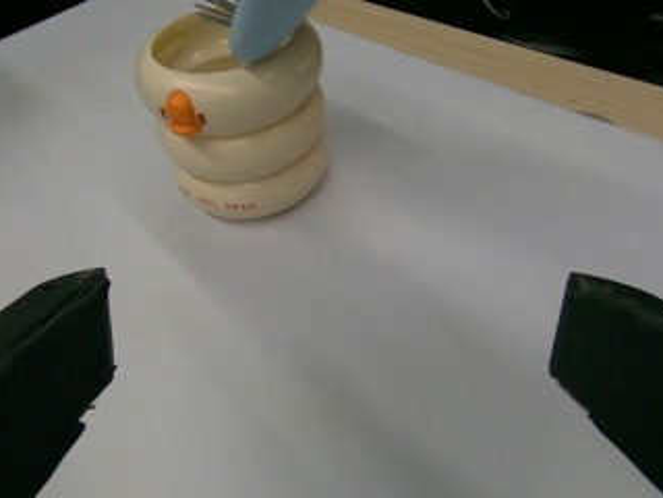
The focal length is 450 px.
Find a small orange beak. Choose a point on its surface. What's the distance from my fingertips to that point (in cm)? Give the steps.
Where the fingertips would meet: at (320, 275), depth ≈ 11.2 cm
Small orange beak: at (181, 113), depth ≈ 21.8 cm
Ahead = object depth - fingertip depth = 21.8 - 11.2 = 10.6 cm
Right of the fingertips ≈ -5.9 cm
Down from the fingertips ≈ -7.2 cm
Straight-line distance = √(ahead² + right² + down²) = √(10.6² + (-5.9)² + (-7.2)²) = 14.1 cm
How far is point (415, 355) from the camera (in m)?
0.218
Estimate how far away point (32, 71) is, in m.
0.460
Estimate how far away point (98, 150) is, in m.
0.358
